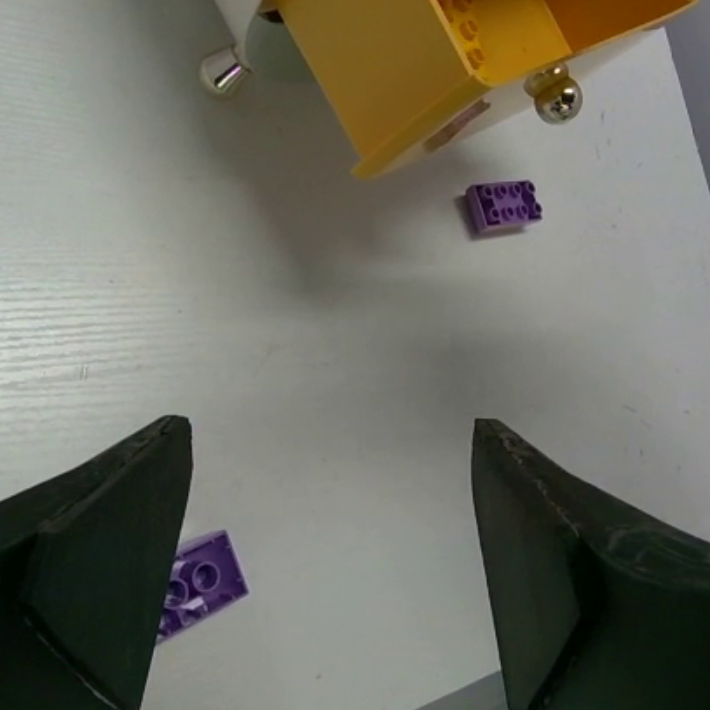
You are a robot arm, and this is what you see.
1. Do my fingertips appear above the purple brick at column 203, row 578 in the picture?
Yes.
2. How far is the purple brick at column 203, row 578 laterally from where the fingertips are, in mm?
Left: 62 mm.
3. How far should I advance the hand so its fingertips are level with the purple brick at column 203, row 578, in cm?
3.5 cm.
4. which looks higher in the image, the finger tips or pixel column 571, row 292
Pixel column 571, row 292.
